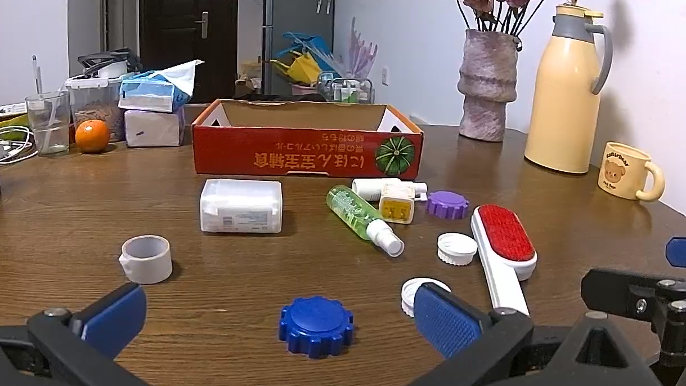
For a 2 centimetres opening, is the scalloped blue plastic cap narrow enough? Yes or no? no
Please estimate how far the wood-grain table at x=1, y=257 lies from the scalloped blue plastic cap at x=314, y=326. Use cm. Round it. about 32 centimetres
